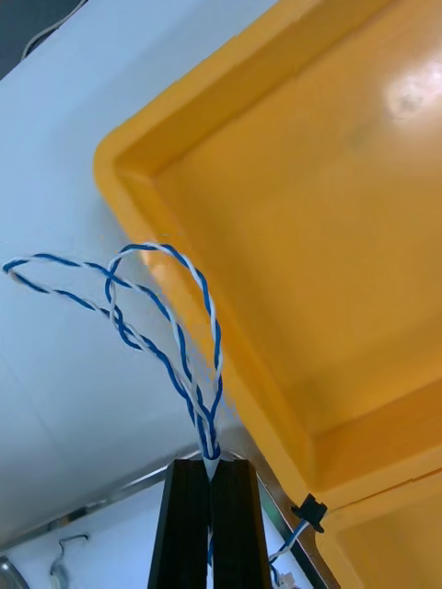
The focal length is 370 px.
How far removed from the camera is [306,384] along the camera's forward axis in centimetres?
31.1

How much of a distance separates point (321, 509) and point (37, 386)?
281 millimetres

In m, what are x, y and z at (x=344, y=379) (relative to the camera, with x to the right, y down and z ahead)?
(0.111, 0.072, 0.305)

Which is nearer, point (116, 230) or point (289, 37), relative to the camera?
point (289, 37)

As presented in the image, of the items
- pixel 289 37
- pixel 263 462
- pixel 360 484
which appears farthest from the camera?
pixel 263 462

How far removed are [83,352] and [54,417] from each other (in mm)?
80

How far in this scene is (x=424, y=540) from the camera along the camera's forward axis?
0.32 meters

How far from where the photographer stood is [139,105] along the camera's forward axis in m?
0.30

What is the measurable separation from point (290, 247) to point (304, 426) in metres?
0.16

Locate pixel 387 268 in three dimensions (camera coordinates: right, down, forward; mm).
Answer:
(137, -20, 284)

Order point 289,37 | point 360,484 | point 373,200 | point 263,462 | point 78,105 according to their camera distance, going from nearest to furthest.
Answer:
point 289,37
point 360,484
point 373,200
point 78,105
point 263,462

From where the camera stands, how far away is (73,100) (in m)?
0.30

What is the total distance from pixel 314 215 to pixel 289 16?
132 millimetres

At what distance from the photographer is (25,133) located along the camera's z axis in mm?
317

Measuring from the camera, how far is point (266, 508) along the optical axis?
325 mm

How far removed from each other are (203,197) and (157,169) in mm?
44

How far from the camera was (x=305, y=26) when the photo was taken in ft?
0.75

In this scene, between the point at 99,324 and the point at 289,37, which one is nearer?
the point at 289,37

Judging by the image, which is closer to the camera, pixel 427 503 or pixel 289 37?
pixel 289 37

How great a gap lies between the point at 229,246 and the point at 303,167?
8.5 cm

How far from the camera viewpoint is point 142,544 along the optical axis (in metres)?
0.37

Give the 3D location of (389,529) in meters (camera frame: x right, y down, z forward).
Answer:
(0.157, 0.210, 0.320)

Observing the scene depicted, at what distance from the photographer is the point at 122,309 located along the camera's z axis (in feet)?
1.09
